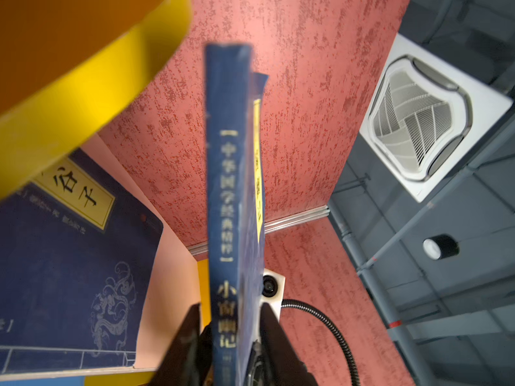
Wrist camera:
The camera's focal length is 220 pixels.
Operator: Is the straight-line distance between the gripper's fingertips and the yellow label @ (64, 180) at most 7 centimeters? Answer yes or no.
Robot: no
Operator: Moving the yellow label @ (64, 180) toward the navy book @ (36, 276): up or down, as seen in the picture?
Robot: down
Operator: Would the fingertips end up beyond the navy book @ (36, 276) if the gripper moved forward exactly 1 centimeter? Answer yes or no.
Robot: no
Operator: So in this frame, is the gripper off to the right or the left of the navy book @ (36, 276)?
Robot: right
